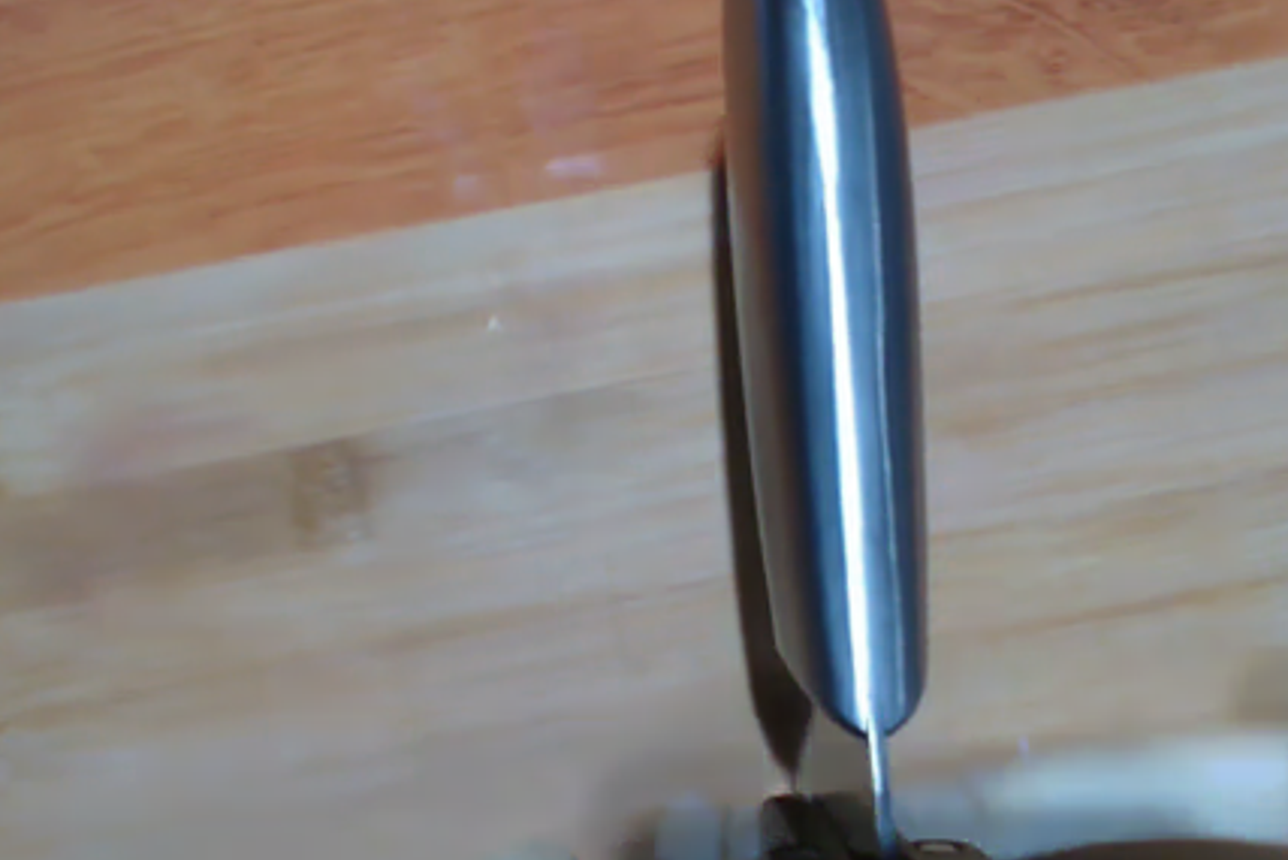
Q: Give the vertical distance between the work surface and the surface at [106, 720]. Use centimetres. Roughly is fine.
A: 2
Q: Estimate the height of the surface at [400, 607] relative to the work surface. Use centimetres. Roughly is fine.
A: 2
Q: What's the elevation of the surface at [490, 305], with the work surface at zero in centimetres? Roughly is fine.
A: 2
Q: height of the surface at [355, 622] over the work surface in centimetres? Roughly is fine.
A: 2
